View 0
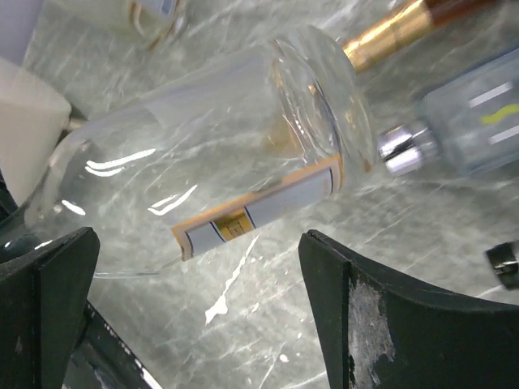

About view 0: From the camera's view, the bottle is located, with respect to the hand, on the right.
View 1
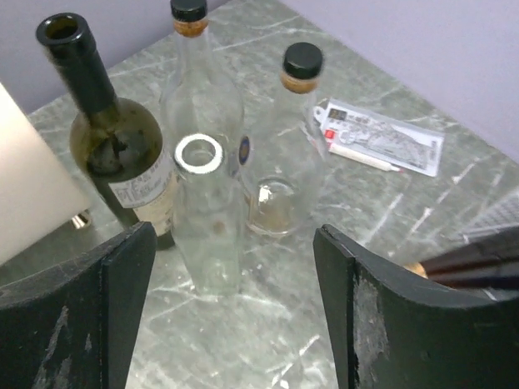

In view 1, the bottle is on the left.
